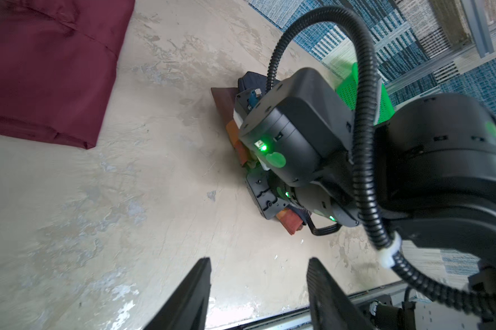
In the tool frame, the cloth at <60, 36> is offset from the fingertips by 23.7 centimetres left, 11.3 centimetres up and 20.9 centimetres forward.
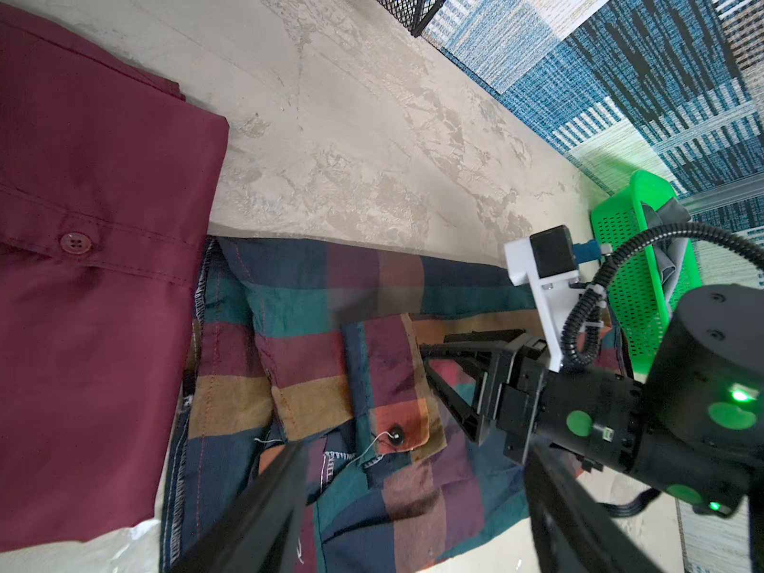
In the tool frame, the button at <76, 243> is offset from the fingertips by 18.2 centimetres left, 2.5 centimetres up and 10.4 centimetres forward.
